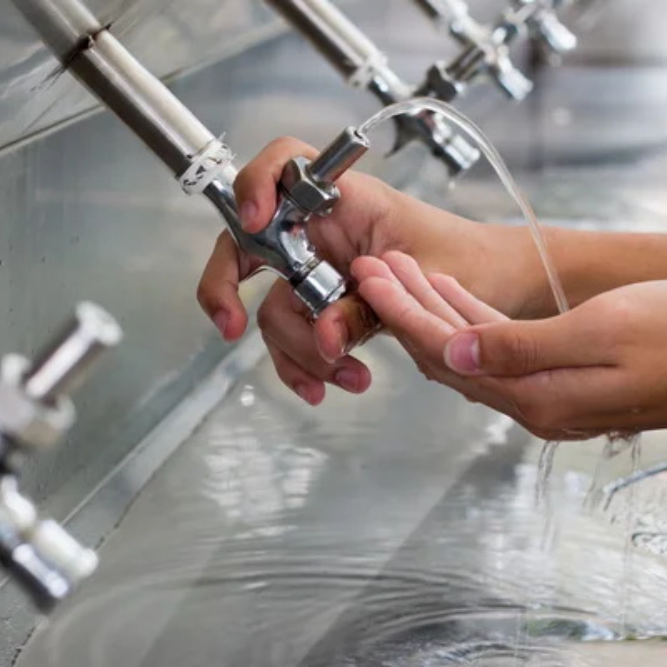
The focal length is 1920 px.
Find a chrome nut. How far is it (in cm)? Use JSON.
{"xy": [22, 407], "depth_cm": 71.6}
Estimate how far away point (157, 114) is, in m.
0.991
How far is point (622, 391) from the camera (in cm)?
100.4
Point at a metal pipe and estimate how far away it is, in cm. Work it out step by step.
Position in the image: (74, 354)
Edge pixels: (35, 397), (109, 314)
Apparent size = √((109 − 35)² + (397 − 314)²) = 111 px
Physical size ≈ 4.1 cm
Distance from the camera = focal length × physical size / apparent size = 1920 × 4.1 / 111 = 70.9 cm
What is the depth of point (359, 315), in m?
1.052
